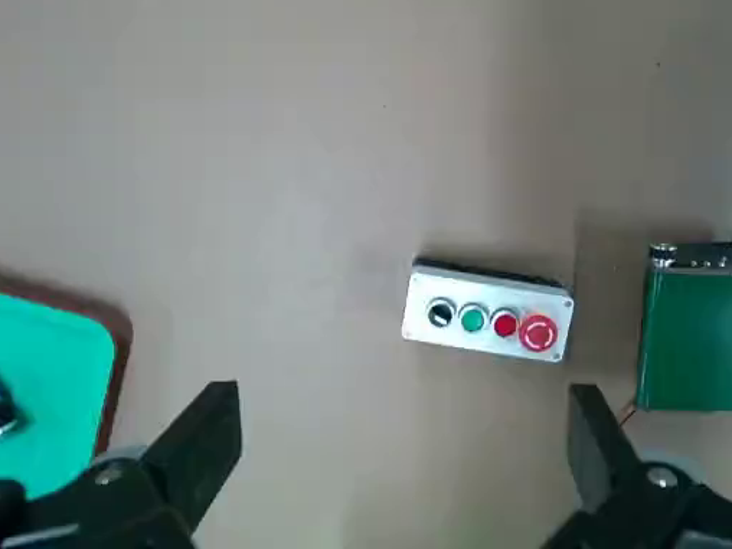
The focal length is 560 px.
Along the tool's pointing axis, how far past the tip is the control box at (489,316), in centimeters? A rough figure will do. Tell me briefly.
Answer:
40 cm.
how much to nudge the hand left or right for the control box at (489,316)
Report lengths in centimeters. A rough figure will do. Tell me briefly.
Answer:
Best guess: 5 cm right.
